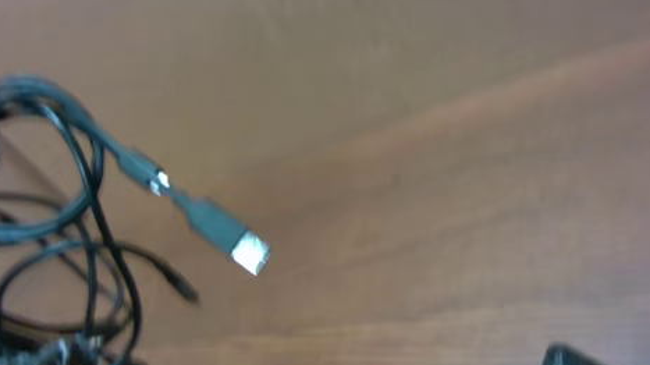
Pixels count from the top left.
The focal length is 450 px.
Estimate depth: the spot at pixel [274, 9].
Depth: 65.3 cm.
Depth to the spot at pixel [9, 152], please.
Depth: 100.6 cm.
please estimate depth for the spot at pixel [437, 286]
It's 44.1 cm away.
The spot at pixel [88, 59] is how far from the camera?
About 77.9 cm from the camera.
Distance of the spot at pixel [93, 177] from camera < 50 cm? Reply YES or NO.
YES
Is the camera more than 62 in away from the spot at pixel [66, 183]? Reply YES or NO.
NO
